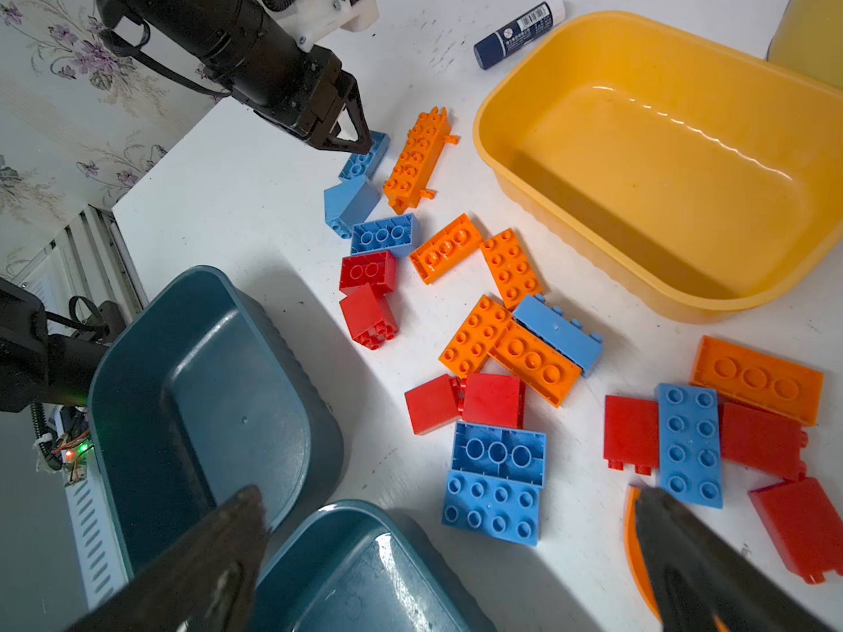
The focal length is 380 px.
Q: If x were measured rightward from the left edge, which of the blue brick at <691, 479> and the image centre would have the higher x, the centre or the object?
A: The object.
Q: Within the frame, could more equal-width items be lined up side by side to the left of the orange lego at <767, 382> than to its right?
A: Yes.
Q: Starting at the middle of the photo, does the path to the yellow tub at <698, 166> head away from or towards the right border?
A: Towards.
